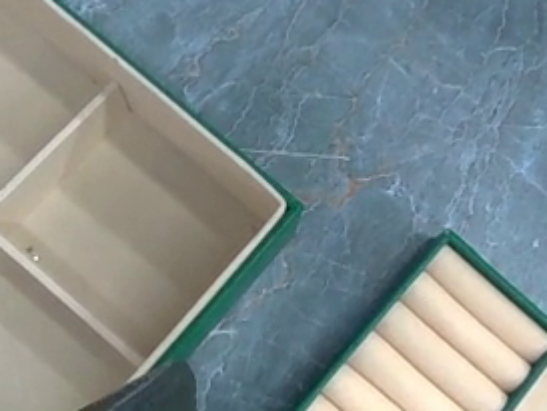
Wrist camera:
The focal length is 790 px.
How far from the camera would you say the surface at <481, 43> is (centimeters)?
36.2 centimeters

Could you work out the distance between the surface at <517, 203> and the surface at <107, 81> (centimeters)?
17.9 centimeters

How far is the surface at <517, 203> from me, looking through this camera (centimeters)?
34.6 centimeters

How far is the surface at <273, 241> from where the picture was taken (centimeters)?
28.7 centimeters

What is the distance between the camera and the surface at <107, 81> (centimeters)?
32.2 centimeters

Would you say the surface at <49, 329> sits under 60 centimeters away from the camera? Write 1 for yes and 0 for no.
1

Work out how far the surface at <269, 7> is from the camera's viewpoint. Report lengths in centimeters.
36.1 centimeters

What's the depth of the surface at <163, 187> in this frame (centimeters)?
33.6 centimeters

